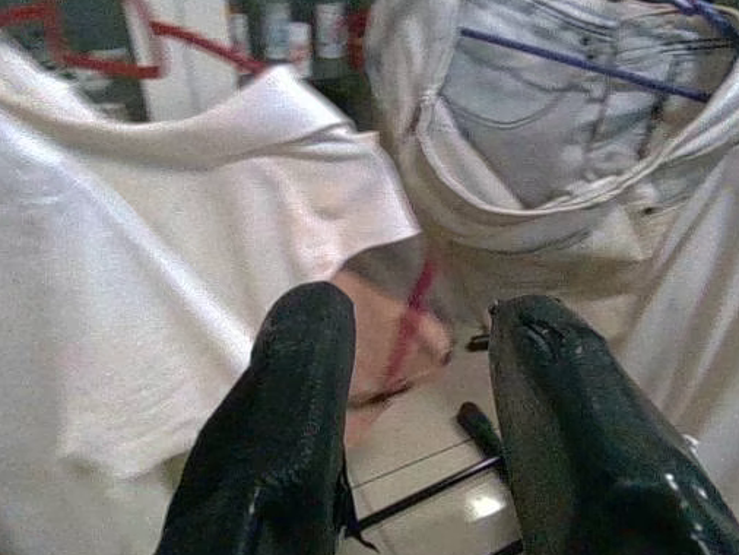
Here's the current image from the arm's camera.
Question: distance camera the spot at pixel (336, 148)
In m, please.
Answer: 0.340 m

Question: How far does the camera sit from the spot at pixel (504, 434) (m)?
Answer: 0.095 m

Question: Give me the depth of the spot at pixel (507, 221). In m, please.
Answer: 0.488 m

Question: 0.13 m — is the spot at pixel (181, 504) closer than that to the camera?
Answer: yes

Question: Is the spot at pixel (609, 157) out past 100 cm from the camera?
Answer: no

